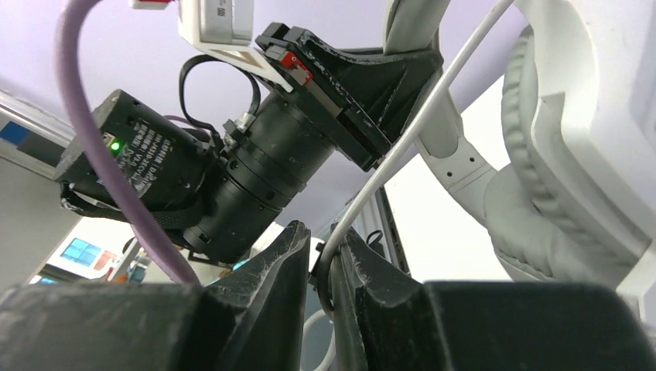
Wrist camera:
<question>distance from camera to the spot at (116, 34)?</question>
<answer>0.594 m</answer>
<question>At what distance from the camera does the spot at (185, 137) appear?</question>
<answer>0.191 m</answer>
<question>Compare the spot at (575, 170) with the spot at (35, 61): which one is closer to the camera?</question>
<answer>the spot at (575, 170)</answer>
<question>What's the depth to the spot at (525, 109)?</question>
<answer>0.113 m</answer>
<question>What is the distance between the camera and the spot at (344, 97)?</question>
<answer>0.193 m</answer>
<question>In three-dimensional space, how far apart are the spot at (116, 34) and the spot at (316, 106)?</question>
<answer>0.597 m</answer>
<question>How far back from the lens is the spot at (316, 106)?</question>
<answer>0.184 m</answer>
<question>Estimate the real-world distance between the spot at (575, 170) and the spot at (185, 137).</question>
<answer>0.182 m</answer>
